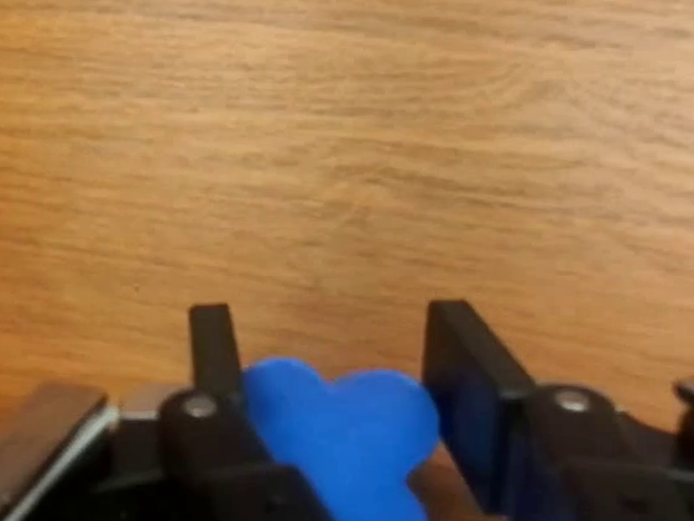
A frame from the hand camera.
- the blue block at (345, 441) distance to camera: 0.149 m
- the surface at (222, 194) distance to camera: 0.219 m
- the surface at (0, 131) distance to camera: 0.226 m
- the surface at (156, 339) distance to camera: 0.215 m
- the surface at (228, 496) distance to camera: 0.096 m
